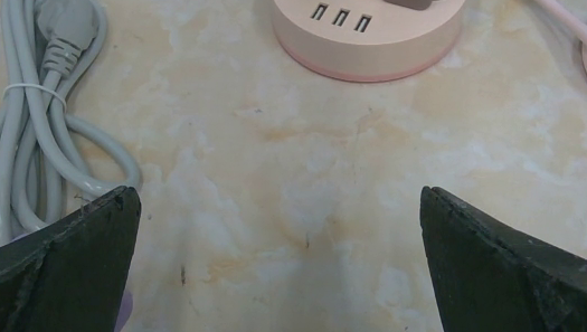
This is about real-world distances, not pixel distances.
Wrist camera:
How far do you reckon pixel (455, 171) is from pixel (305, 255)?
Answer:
Approximately 8 cm.
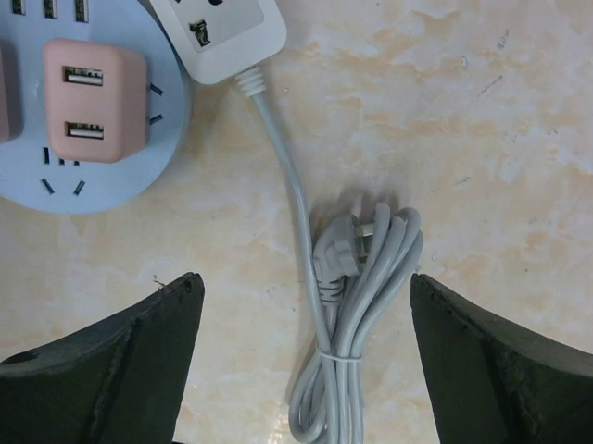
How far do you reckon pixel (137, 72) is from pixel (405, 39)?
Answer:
Approximately 14 cm.
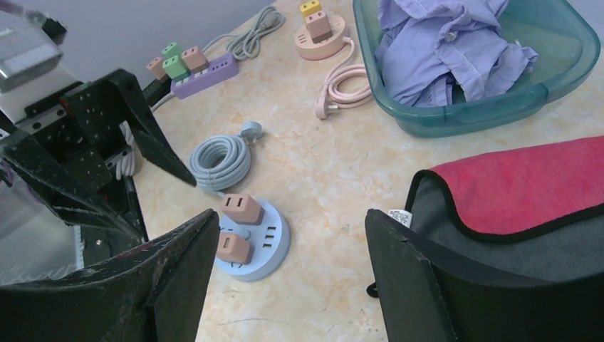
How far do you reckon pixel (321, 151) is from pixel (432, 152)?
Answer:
Approximately 16 cm.
